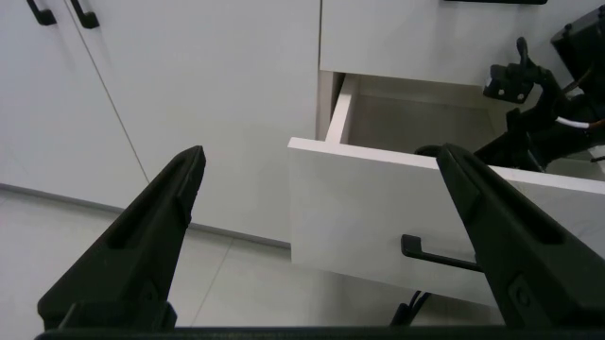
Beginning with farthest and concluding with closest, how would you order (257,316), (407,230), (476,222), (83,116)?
1. (257,316)
2. (83,116)
3. (407,230)
4. (476,222)

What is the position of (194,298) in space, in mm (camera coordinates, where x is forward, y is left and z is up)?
(733, 253, -300)

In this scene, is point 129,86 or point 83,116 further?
point 83,116

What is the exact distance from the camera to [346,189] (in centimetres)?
33.5

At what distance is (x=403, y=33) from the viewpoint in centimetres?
38.4

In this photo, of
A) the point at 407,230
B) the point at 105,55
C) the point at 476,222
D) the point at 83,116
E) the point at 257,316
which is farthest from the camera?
the point at 257,316

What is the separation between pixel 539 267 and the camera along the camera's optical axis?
0.243 ft

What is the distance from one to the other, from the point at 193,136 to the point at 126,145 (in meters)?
0.173

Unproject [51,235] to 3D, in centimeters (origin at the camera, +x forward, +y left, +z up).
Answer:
(85.7, 69.8, -17.4)

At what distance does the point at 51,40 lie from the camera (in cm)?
51.3

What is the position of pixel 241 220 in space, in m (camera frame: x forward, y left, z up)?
(0.703, 0.134, -0.107)

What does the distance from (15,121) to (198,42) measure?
52.7cm

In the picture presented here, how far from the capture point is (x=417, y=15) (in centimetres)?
36.8

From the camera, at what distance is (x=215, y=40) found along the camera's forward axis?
44.5 cm

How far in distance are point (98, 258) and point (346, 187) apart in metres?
0.277

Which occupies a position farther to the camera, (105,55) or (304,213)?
(105,55)

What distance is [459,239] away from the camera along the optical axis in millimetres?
344

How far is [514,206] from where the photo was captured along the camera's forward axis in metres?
0.092

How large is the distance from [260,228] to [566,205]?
1.802ft

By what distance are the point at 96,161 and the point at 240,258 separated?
40.5 centimetres

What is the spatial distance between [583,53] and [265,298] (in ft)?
2.285

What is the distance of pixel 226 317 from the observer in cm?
70.0

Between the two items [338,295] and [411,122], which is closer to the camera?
[411,122]
